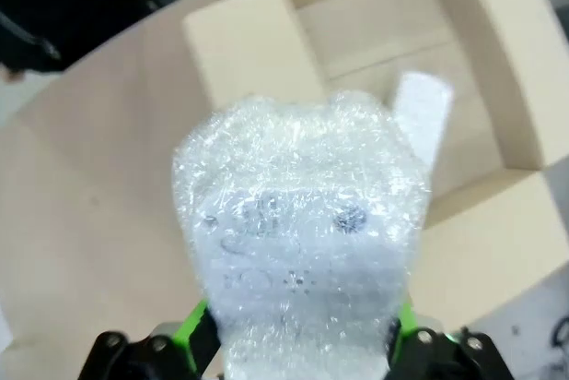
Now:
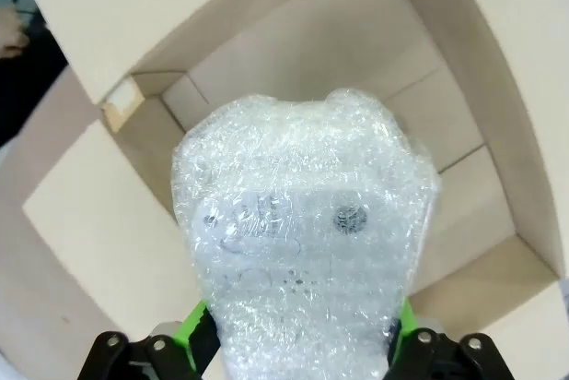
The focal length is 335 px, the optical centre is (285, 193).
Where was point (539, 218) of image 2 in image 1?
[517, 127]
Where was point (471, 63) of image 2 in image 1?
[468, 29]
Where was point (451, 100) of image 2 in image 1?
[455, 62]
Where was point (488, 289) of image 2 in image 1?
[488, 188]
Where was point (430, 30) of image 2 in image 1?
[444, 21]
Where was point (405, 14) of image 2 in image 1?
[431, 10]
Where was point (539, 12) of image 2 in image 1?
out of view
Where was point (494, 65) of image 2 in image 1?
[479, 22]
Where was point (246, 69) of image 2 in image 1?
[338, 16]
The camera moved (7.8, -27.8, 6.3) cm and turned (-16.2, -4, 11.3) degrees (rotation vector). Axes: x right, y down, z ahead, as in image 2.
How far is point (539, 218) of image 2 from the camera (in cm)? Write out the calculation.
Same point in image 1: (517, 127)
Lens distortion: too large to triangulate
Estimated depth ≈ 24.9 cm
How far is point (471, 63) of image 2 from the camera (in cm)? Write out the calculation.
Same point in image 1: (468, 29)
Lens distortion: too large to triangulate
Estimated depth ≈ 22.4 cm
